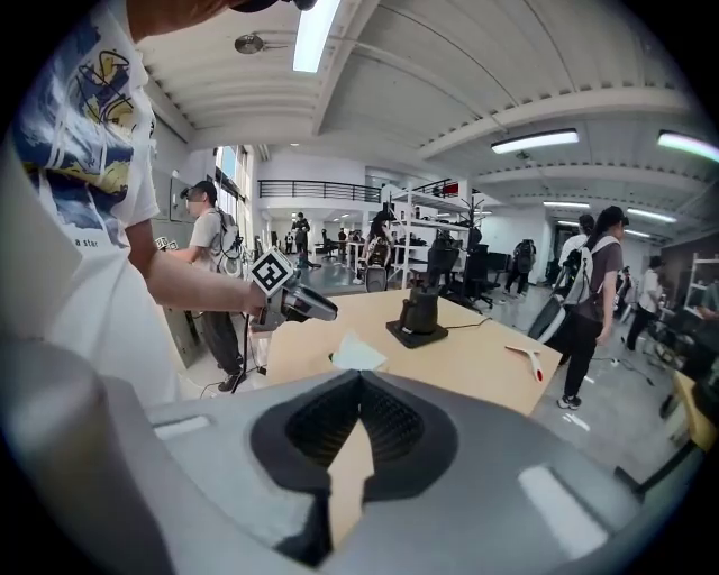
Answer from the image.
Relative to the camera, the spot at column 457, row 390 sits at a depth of 14.7 inches.
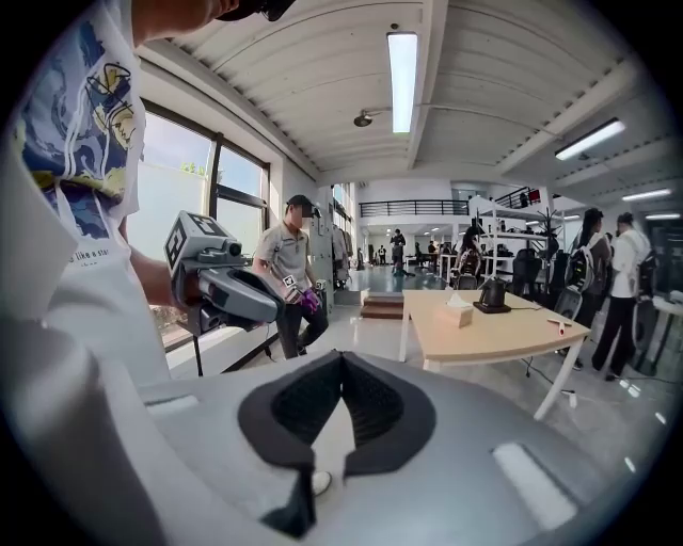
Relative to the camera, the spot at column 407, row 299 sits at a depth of 47.2 inches.
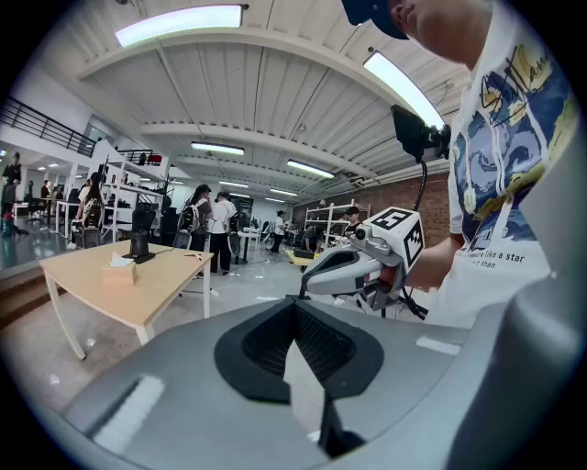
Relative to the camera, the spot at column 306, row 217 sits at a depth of 214.4 inches.
